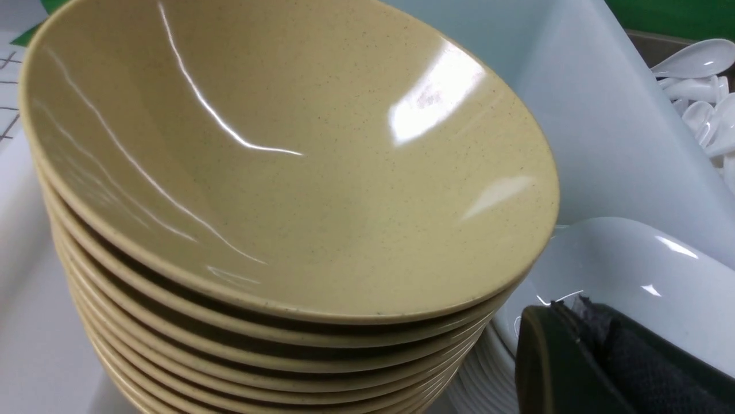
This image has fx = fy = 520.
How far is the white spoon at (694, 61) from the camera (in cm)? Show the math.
Physical size: about 3.9 cm
Edges: (690, 45), (698, 78)
Apparent size = sqrt((698 - 690)^2 + (78 - 45)^2) = 34 px
Depth = focal length * physical size / apparent size = 520 * 3.9 / 34 = 59.6 cm
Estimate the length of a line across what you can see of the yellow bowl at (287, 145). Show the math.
Physical size: about 20.7 cm
Edges: (36, 162), (553, 162)
Apparent size = 553 - 36 = 517 px
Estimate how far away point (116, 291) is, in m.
0.163
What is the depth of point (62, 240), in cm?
17.2
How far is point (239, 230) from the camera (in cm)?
26.4
